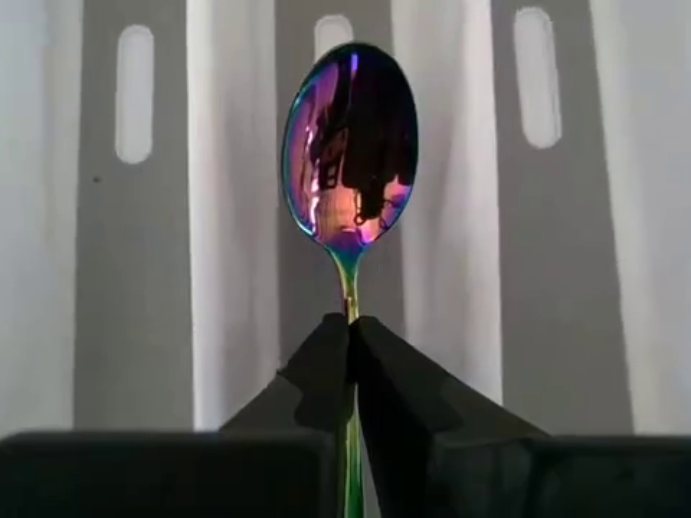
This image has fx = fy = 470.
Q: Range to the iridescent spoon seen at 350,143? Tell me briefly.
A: The depth of the iridescent spoon seen at 350,143 is 10.5 cm.
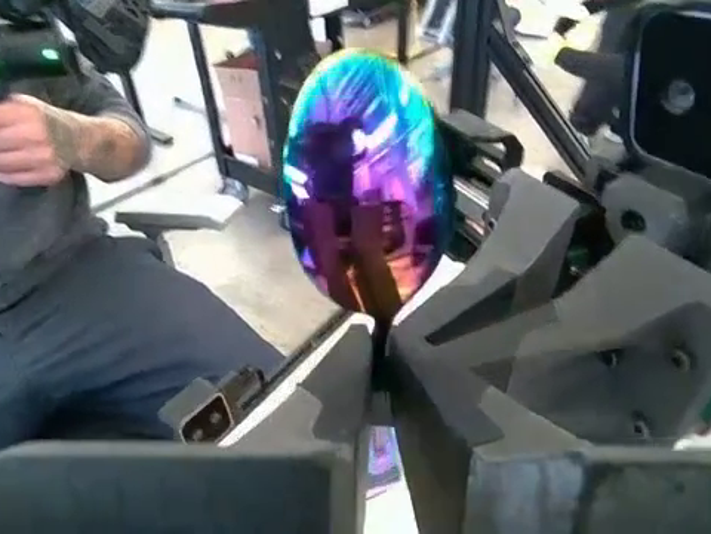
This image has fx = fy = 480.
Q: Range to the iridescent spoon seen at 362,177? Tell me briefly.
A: The depth of the iridescent spoon seen at 362,177 is 9.0 cm.
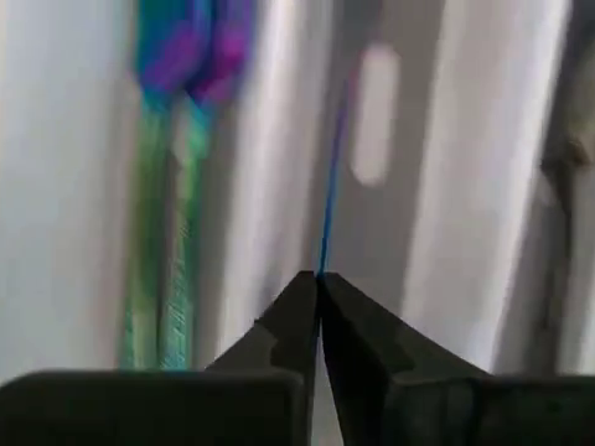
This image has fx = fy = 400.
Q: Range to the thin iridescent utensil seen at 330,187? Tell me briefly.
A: The depth of the thin iridescent utensil seen at 330,187 is 12.4 cm.
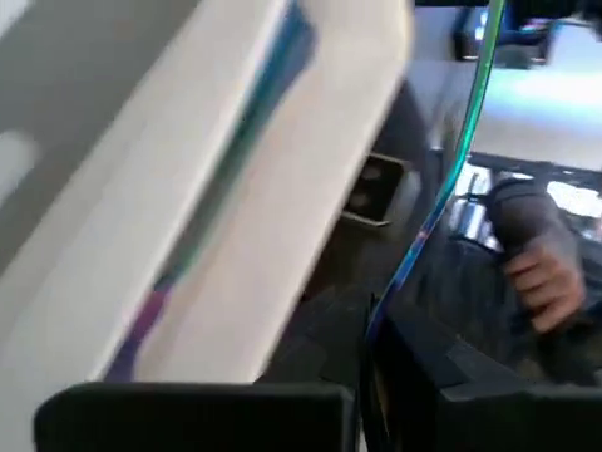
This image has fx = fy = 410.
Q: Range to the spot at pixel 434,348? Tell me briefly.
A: The depth of the spot at pixel 434,348 is 6.6 cm.
